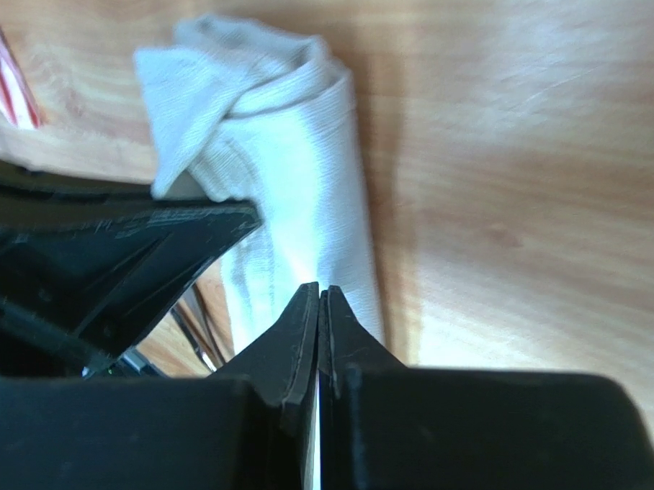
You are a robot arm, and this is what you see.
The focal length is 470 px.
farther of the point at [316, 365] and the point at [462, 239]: the point at [462, 239]
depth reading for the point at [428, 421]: 32 mm
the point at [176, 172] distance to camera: 152 mm
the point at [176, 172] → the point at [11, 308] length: 66 mm
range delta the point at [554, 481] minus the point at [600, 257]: -85 mm
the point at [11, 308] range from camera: 140 mm
